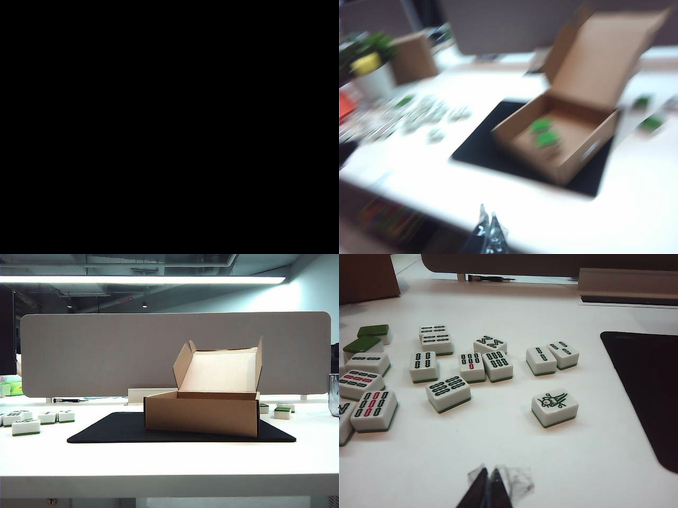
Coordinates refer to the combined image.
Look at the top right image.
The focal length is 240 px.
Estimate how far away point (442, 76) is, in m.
1.10
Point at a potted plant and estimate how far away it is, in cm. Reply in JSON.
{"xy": [371, 63], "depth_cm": 91.0}
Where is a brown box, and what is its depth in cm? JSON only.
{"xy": [416, 55], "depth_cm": 104.6}
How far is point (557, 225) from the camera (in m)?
0.40
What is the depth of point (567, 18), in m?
0.82
